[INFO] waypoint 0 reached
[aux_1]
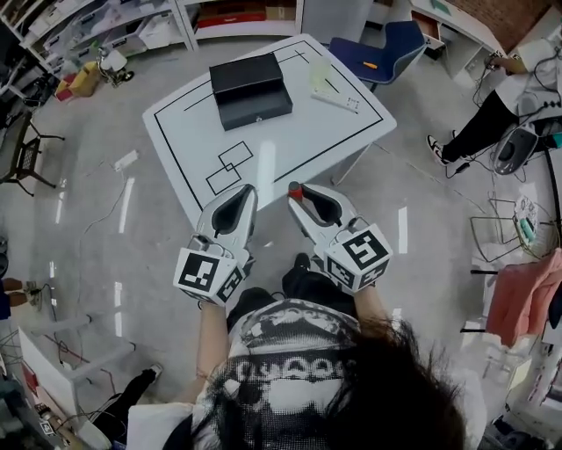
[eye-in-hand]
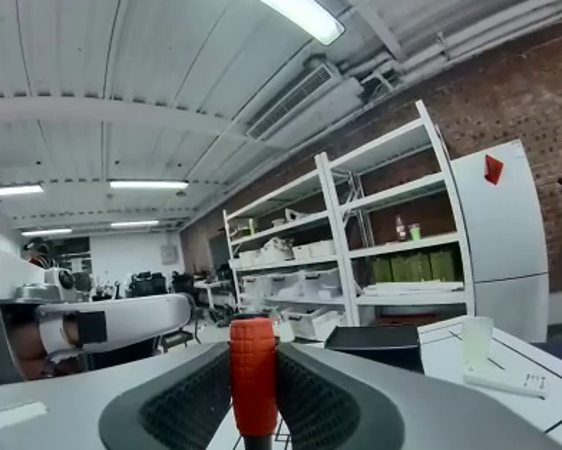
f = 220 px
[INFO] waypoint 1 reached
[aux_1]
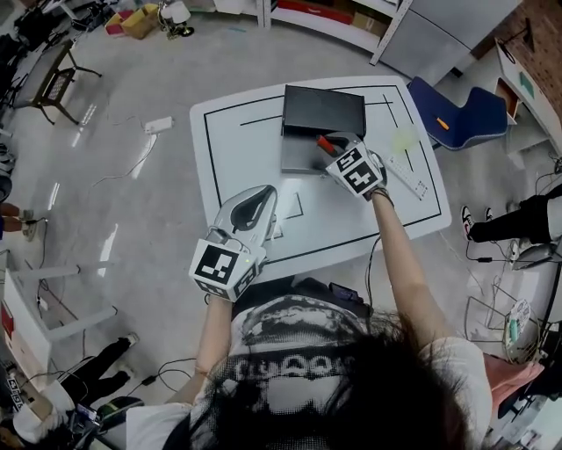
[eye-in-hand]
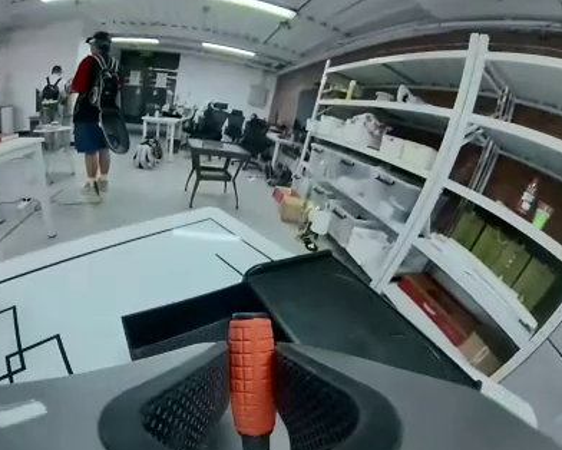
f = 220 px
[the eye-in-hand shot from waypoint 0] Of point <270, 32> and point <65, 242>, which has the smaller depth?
Point <270, 32>
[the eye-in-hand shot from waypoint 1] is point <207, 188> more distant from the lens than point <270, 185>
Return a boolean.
False
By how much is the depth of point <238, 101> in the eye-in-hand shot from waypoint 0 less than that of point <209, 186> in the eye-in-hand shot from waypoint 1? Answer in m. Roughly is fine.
0.5 meters
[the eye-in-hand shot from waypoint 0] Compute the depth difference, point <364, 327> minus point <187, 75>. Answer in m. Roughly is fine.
Roughly -1.1 meters
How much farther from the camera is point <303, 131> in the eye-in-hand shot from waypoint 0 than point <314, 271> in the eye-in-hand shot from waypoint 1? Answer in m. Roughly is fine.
2.5 meters
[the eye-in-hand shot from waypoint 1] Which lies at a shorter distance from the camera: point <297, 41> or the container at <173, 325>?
The container at <173, 325>
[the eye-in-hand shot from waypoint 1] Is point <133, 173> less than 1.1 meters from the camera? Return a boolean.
False
